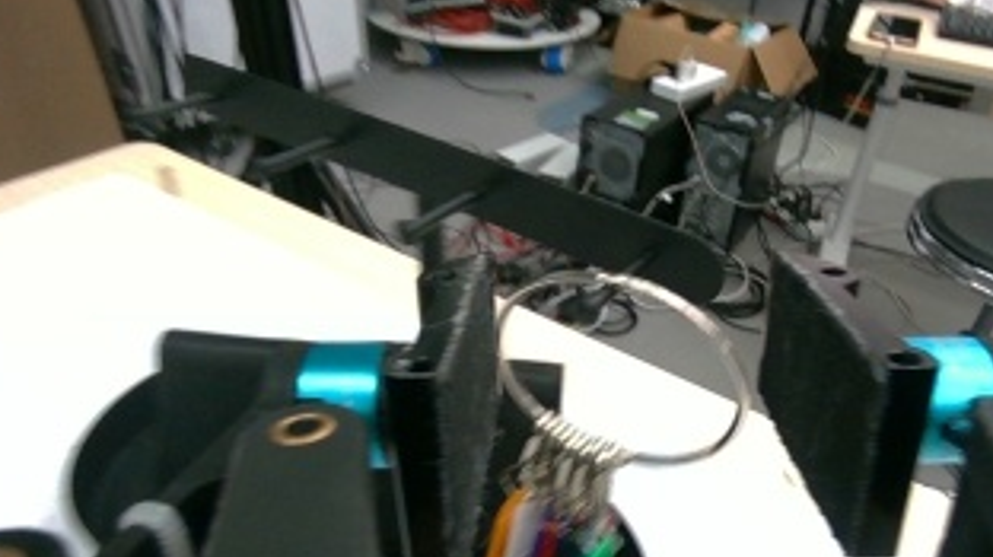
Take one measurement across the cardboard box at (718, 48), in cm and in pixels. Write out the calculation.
Actual size: about 67.6 cm
Opposite edges: (619, 36), (809, 59)
Apparent size = sqrt((809 - 619)^2 + (59 - 36)^2) = 191 px
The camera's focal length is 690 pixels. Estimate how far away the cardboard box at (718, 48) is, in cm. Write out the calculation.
Distance = focal length * actual size / apparent size = 690 * 67.6 / 191 = 244.2 cm
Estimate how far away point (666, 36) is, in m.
2.35
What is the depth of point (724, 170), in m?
1.63
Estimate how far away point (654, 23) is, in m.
2.40
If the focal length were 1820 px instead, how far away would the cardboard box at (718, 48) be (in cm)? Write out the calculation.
Distance = focal length * actual size / apparent size = 1820 * 67.6 / 191 = 644.1 cm
